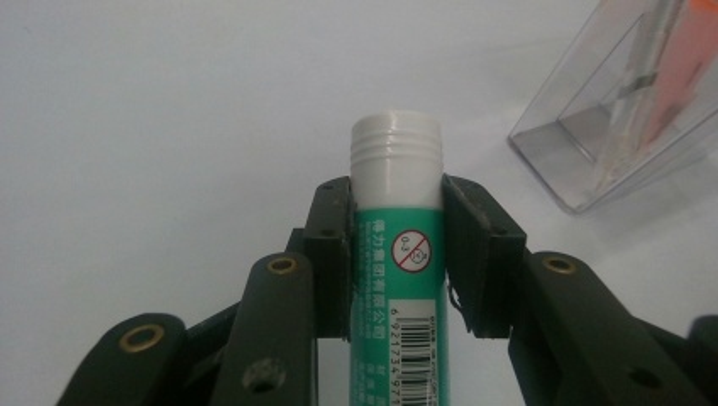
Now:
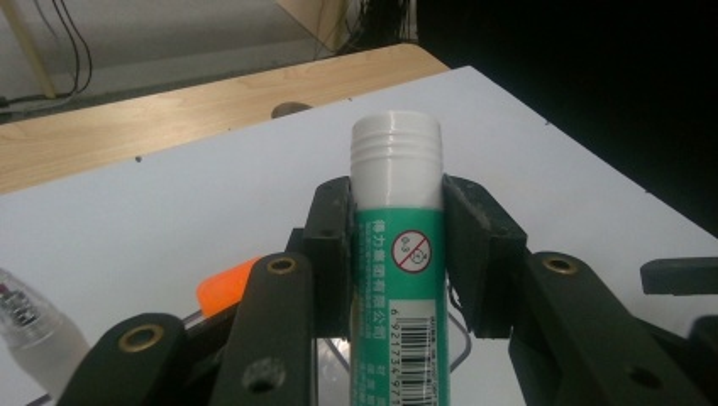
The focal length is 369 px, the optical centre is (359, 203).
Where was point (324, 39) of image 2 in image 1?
out of view
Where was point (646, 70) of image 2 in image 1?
out of view
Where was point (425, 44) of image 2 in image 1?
out of view
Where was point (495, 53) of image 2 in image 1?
out of view
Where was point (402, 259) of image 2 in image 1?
moved
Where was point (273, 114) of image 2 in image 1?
out of view
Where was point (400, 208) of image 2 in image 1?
moved
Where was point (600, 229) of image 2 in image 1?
out of view
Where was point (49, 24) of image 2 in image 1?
out of view
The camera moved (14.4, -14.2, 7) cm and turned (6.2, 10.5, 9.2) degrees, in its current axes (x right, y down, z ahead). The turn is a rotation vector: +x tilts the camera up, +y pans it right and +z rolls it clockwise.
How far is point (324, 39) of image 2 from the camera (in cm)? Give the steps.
Same point in image 1: out of view, so can't triangulate
Depth ≈ 169.3 cm
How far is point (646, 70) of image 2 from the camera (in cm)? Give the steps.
Same point in image 1: out of view, so can't triangulate
Depth ≈ 70.5 cm
